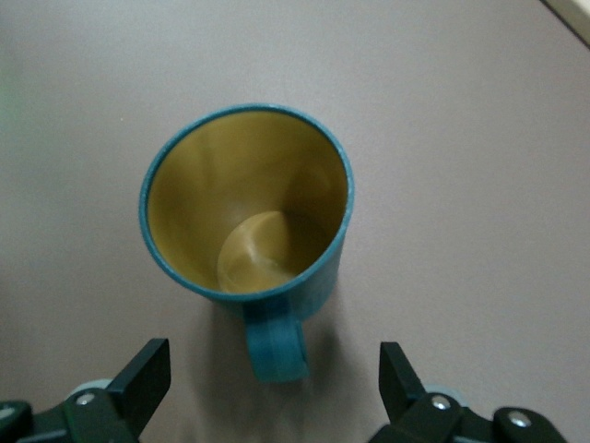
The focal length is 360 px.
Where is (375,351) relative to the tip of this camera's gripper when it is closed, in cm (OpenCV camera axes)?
(5.4, 0.8, 3.5)

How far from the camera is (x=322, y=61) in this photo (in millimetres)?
291

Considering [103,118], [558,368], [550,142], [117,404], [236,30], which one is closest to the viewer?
[117,404]

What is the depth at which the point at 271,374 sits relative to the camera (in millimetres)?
125

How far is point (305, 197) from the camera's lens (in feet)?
0.685

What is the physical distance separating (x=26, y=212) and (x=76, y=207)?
0.037 m

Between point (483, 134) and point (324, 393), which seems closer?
point (324, 393)

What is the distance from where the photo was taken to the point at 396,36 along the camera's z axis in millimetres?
297

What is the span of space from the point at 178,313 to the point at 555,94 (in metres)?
0.306

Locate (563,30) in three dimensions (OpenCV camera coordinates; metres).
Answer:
(0.215, -0.157, 0.287)

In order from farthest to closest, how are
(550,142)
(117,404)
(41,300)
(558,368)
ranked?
(550,142), (41,300), (558,368), (117,404)

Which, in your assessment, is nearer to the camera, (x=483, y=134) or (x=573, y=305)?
(x=573, y=305)

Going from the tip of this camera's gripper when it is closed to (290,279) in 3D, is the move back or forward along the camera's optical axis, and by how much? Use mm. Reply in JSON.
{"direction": "forward", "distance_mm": 53}

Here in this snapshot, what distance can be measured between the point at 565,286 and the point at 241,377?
0.194m

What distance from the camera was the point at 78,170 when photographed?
0.262 meters

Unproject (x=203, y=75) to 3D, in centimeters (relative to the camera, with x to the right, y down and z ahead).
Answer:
(-7.8, -12.4, 29.3)

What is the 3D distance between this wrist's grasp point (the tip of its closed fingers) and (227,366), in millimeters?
50

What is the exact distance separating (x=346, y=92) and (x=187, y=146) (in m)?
0.166

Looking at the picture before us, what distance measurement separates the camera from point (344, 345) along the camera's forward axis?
201 mm

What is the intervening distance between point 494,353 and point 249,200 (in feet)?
0.533

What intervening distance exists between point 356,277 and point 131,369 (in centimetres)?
13.4

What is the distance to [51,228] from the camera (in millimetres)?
244

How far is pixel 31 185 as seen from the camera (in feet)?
0.852

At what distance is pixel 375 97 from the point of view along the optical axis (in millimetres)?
272

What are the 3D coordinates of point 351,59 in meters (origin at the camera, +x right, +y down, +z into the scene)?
(0.044, -0.135, 0.290)

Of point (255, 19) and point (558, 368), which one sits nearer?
point (558, 368)

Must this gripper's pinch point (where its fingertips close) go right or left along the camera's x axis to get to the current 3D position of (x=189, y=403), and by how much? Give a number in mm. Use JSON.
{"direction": "left", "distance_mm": 49}
